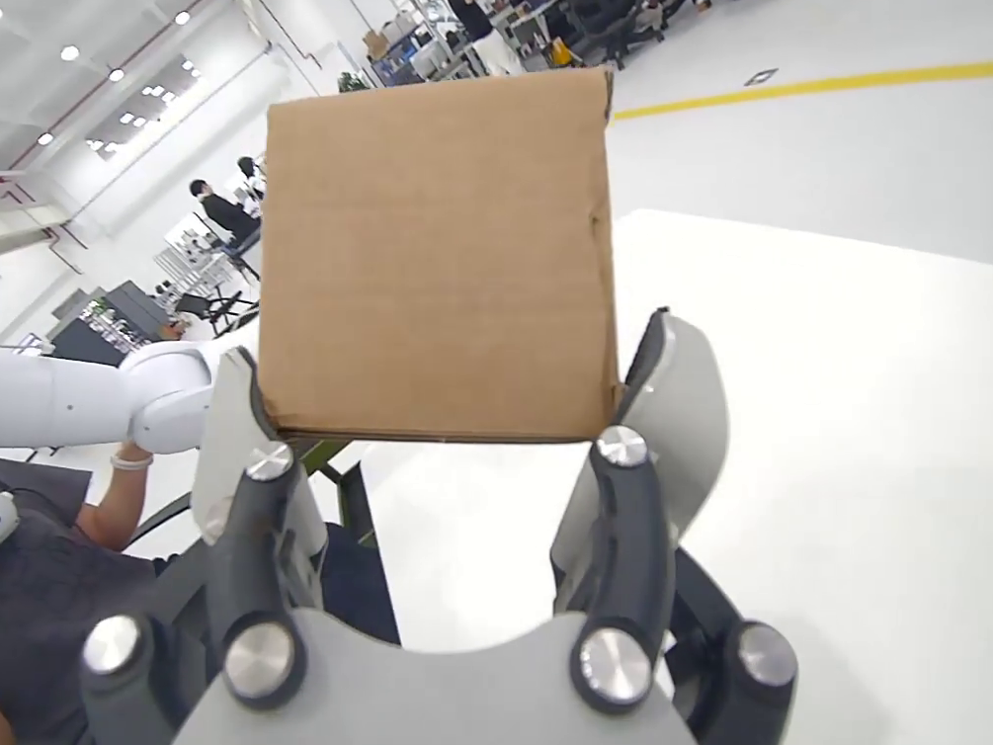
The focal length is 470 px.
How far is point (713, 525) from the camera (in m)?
0.350
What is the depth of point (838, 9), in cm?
207.0
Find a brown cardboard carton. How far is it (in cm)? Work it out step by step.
Location: (436, 259)
Edge pixels: (430, 86), (441, 439)
Span in pixels = √((441 − 430)² + (439 − 86)²) = 353 px
Real span ≈ 7.9 cm
Distance = focal length × real span ÷ span in pixels = 470 × 7.9 ÷ 353 = 10.5 cm
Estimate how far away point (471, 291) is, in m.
0.102
